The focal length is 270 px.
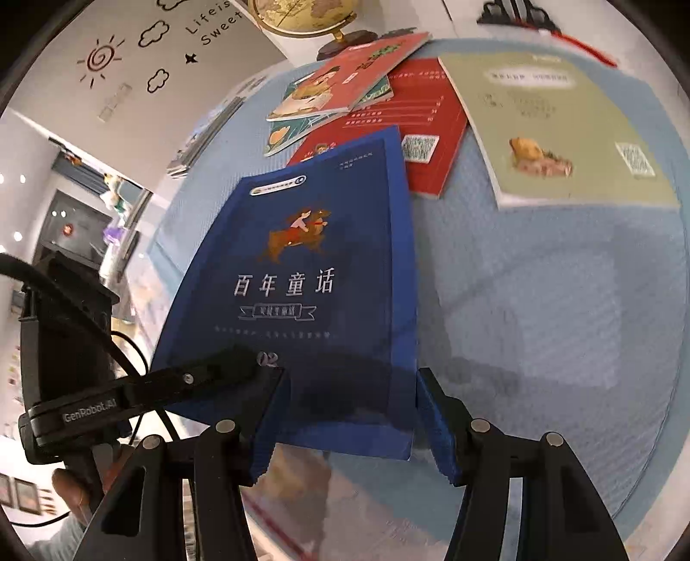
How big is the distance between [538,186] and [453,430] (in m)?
0.14

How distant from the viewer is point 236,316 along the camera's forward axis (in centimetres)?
15.6

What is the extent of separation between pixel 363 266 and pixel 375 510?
5.42 inches

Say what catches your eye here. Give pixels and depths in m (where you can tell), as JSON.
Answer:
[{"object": "globe", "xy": [311, 17]}, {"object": "blue cloth", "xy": [538, 302], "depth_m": 0.106}]

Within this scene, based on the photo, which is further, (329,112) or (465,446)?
(329,112)

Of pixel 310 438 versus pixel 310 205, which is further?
pixel 310 205

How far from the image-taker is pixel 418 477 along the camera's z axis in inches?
4.36

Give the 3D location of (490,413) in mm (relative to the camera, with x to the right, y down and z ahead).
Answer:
(67, 50, 104)

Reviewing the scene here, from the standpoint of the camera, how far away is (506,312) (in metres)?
0.11

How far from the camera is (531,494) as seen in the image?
49mm

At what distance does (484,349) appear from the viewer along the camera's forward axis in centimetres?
11.5

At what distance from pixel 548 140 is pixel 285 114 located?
303mm

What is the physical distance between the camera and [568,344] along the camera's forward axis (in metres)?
0.09

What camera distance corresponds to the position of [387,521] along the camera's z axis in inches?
4.29

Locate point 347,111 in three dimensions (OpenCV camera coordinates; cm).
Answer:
(0.0, -19.2, 21.2)

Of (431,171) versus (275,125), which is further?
(275,125)

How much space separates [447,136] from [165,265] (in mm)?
400

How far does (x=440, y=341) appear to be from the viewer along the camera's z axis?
0.414 ft
